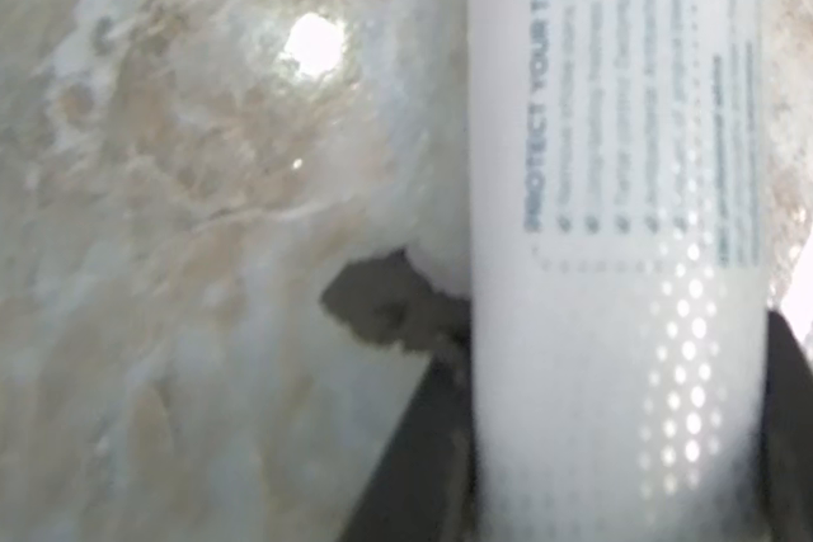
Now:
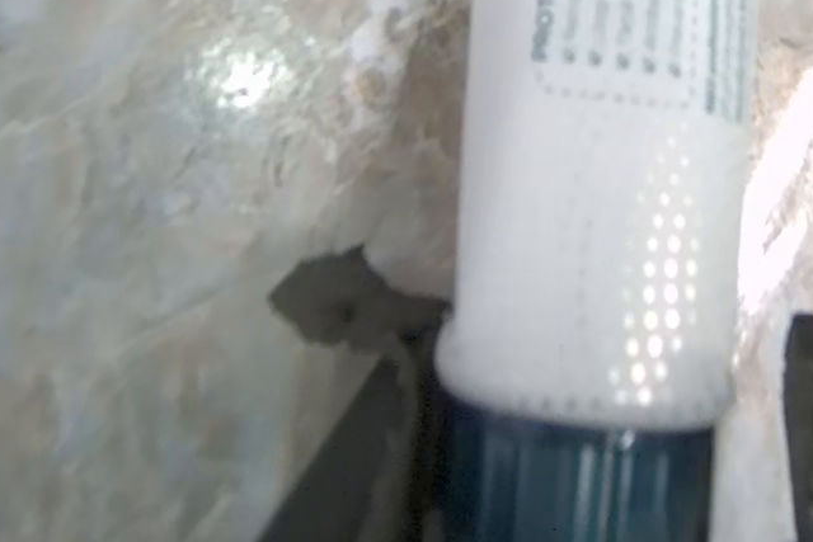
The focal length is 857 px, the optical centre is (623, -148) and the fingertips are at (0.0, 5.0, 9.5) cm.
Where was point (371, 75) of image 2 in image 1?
[77, 91]
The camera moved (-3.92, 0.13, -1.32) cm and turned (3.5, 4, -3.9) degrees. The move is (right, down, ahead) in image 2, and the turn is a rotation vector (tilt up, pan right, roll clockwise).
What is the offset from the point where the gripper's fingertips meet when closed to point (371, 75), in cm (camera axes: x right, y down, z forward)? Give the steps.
Same point in image 1: (77, 91)
Lens distortion: small
Without the rotation = (77, 91) rotated by (-3.5, -4, 3.9) degrees = (-41, 119)
Parallax in x = -41 − 371 = -412 px
Pixels from centre = -41 − 623 = -664 px
Depth = (focal length × move right − pixels from centre × move ahead) ÷ parallax = (857 × (-3.92) − (-664) × (-1.32)) ÷ (-412) = (-3359.44 − 876.48) ÷ (-412) = -4235.92 ÷ (-412) = 10.3 cm
Right of the camera ≈ -3.0 cm
Down from the camera ≈ 2.5 cm
Offset = (right, down, depth) − fingertips = (-3.0, 2.5, 10.3) − (0.0, 5.0, 9.5) = (-3.0, -2.5, 0.8) cm
Between the fingers? no
